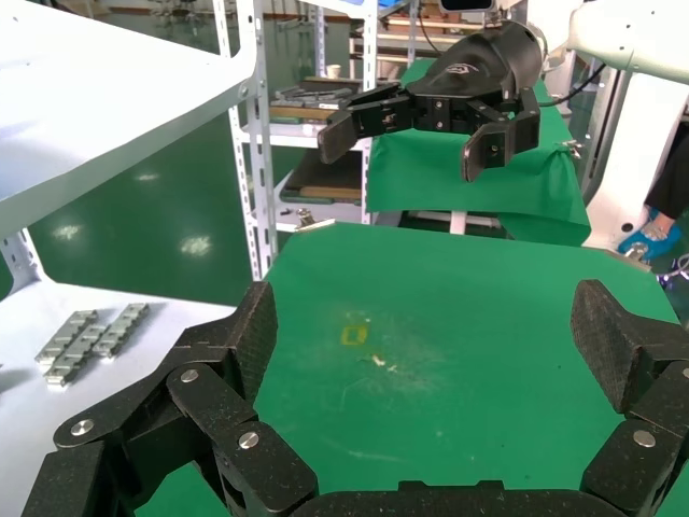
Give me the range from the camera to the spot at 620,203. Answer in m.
2.271
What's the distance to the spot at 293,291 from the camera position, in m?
0.756
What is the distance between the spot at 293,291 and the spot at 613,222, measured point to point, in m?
2.185
